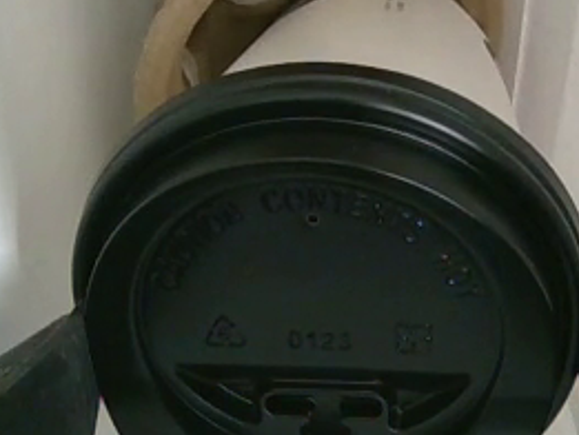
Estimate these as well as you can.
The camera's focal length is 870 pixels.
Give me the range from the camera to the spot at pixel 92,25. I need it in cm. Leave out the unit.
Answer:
24
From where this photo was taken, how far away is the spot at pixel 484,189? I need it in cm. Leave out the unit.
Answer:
13
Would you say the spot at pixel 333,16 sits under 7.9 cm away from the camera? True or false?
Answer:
false
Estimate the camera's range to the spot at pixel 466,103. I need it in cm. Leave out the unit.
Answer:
13
